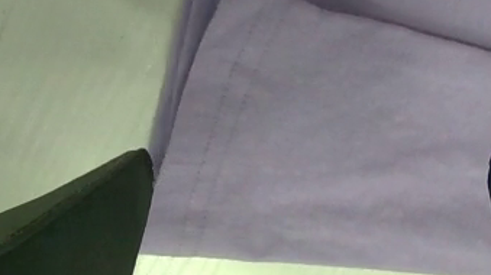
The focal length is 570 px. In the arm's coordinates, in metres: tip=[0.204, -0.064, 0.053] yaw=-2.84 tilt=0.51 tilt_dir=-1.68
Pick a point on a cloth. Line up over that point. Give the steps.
Cloth: pixel (336, 135)
Spot straight below the gripper: (289, 97)
Gap right in the picture ≈ 0.016 m
Gap up in the picture ≈ -0.016 m
Picture right, in the arm's axes = (cos(yaw), sin(yaw)) = (cos(-2.84), sin(-2.84)) = (-0.955, -0.297)
Picture up, in the arm's axes = (-sin(yaw), cos(yaw)) = (0.297, -0.955)
Move = gap right × picture right + gap up × picture up = 0.016 × (-0.955, -0.297) + (-0.016) × (0.297, -0.955) = (-0.020, 0.011) m
Target = tip + move = (0.204, -0.064) + (-0.020, 0.011) = (0.184, -0.053) m
Length of the move = √((-0.020)² + 0.011²) = 0.023 m
Already lined up (within 0.02 m)? 0.023 ≥ 0.02, so no
